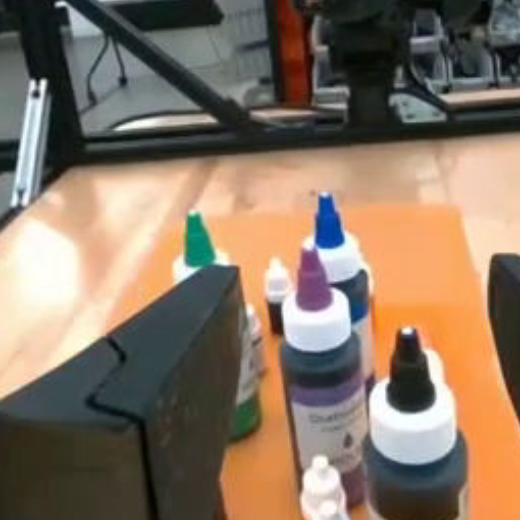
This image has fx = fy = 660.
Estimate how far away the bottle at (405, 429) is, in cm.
21.7
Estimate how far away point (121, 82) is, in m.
4.86
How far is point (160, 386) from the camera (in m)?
0.06
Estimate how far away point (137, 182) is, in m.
0.72
